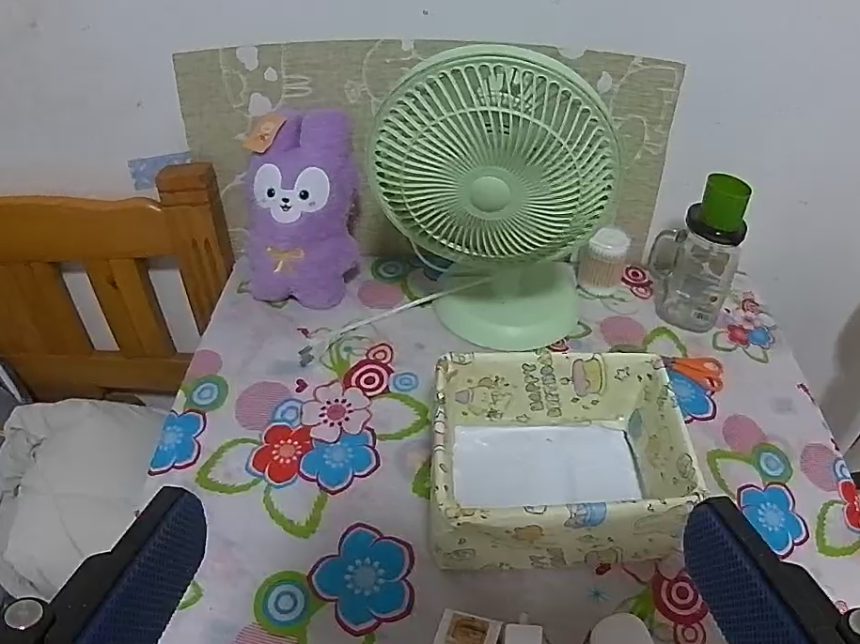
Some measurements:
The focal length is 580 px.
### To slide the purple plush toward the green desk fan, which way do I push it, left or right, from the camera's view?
right

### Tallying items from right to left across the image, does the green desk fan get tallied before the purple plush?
yes

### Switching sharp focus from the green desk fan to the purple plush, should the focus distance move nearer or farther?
farther

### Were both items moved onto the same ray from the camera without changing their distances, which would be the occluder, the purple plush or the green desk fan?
the green desk fan

